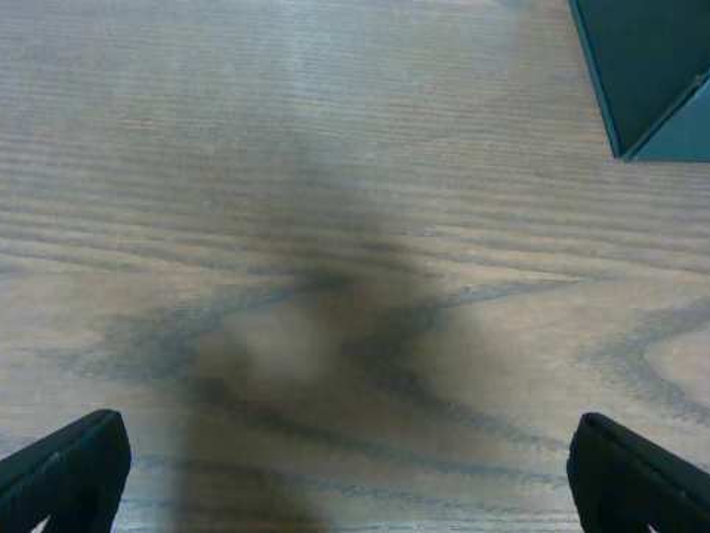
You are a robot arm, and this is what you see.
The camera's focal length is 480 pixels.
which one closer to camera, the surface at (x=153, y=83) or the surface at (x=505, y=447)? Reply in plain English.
The surface at (x=505, y=447), it seems.
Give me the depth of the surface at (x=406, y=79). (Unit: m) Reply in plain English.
0.263 m from the camera.
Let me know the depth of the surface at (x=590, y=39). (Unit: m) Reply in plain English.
0.279 m from the camera.
